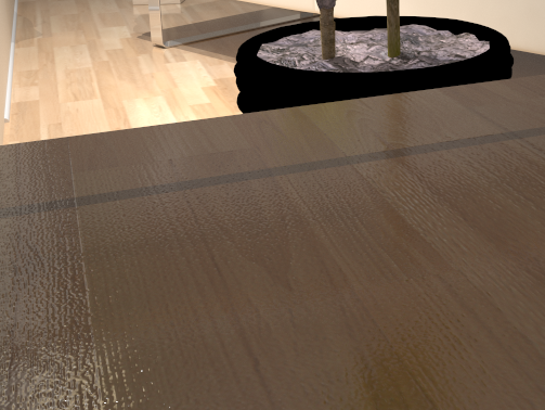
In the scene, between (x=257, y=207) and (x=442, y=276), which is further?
(x=257, y=207)

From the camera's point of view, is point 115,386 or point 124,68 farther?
point 124,68

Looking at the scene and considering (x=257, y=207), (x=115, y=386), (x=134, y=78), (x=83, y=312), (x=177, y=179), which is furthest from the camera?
(x=134, y=78)

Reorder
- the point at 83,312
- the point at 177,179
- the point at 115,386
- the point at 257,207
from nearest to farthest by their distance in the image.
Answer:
the point at 115,386 → the point at 83,312 → the point at 257,207 → the point at 177,179

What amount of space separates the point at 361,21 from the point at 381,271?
3.53ft

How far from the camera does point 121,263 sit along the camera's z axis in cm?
42

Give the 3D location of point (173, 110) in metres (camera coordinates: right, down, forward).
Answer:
(-0.23, -0.22, 2.22)

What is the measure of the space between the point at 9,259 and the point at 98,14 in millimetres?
3081

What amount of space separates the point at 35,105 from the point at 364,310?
2070 millimetres

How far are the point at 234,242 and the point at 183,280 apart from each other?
0.12ft

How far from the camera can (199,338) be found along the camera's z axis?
1.17ft

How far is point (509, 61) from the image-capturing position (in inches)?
47.7

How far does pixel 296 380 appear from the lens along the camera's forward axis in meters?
0.33

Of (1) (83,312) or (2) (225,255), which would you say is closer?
(1) (83,312)

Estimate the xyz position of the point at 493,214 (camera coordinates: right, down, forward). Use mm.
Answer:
(101, 5, 435)

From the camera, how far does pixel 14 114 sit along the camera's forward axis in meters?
2.27

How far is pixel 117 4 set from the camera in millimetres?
3555

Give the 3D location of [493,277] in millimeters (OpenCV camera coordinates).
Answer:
(87, 29, 380)

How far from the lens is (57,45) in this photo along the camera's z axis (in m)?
2.95

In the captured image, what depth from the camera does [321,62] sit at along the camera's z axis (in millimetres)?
1218

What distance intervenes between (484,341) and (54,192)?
0.82 ft

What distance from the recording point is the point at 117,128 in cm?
212

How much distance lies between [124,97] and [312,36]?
106cm
